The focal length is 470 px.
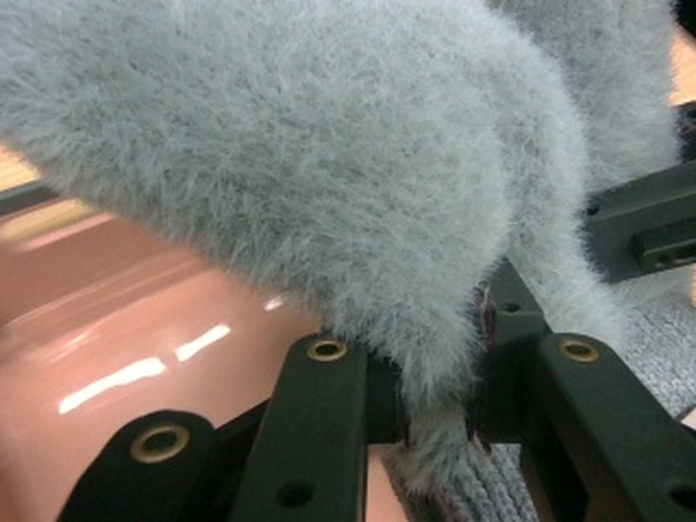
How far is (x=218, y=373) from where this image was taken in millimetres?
271

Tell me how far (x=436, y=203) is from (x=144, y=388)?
23.1cm

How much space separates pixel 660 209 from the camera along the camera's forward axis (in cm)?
10.4

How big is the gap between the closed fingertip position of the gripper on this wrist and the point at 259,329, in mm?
189

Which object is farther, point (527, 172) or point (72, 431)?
point (72, 431)

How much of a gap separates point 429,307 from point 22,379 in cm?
25.8

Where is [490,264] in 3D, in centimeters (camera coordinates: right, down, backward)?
(2.8, 0.1, -9.1)

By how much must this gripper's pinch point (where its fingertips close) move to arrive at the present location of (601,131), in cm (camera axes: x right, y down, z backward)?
(5.1, -4.2, -1.0)

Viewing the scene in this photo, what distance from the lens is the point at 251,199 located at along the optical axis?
0.083m

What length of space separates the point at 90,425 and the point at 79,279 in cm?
7.7

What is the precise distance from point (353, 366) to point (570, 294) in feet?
0.194

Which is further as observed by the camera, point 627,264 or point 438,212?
point 627,264

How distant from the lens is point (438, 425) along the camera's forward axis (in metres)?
0.086

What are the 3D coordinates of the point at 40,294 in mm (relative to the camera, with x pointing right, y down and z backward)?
(-161, 18, -258)

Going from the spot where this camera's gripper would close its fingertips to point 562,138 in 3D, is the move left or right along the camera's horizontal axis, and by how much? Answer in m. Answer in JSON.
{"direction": "right", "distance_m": 0.028}

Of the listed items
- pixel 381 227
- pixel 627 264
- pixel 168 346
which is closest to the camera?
pixel 381 227

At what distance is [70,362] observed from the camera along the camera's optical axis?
0.863 feet

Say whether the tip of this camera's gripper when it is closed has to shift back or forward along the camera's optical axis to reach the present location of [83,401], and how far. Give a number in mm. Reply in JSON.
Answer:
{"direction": "forward", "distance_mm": 142}

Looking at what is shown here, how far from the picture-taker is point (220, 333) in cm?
28.2

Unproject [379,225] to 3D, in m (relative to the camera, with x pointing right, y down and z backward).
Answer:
(0.006, -0.006, -0.082)

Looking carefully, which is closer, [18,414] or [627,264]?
[627,264]

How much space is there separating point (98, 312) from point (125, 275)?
2.5cm

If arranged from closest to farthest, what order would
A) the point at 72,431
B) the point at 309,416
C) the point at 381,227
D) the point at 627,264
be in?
the point at 309,416 → the point at 381,227 → the point at 627,264 → the point at 72,431

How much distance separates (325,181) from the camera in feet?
0.269

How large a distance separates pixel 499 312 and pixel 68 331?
263mm

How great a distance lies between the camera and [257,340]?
28.2 centimetres

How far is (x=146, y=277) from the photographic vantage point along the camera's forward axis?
0.290m
